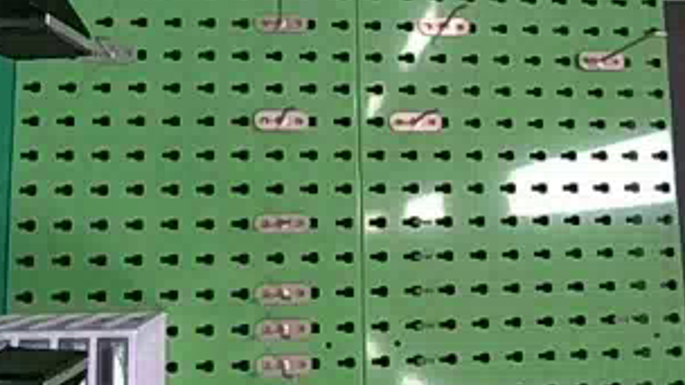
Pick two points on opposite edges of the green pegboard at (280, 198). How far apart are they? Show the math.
True span ≈ 98.8 cm
Edge pixels: (14, 198), (674, 198)
Span in the image = 674 - 14 = 660 px
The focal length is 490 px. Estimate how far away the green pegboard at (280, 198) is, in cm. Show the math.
Distance = focal length · true span / span in the image = 490 · 98.8 / 660 = 73.4 cm
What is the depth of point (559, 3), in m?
0.776
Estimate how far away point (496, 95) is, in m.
0.743
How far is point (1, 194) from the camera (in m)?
0.660
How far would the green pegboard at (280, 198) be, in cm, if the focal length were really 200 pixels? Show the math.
Distance = focal length · true span / span in the image = 200 · 98.8 / 660 = 29.9 cm
